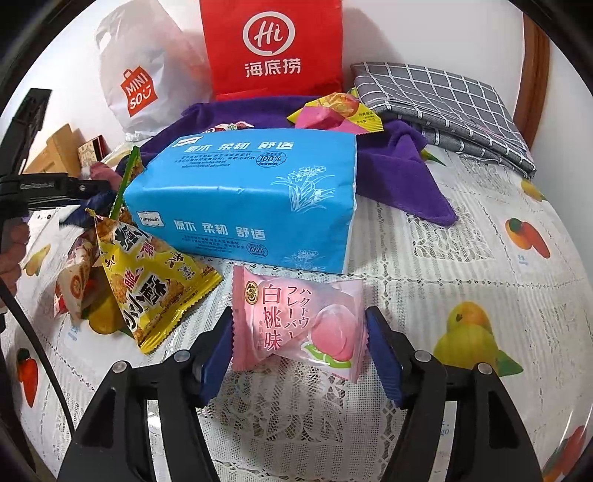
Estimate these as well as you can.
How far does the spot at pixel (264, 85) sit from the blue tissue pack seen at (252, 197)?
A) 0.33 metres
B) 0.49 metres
A)
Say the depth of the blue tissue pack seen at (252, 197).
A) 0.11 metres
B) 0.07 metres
A)
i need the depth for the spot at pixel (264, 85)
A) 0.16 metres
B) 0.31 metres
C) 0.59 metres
B)
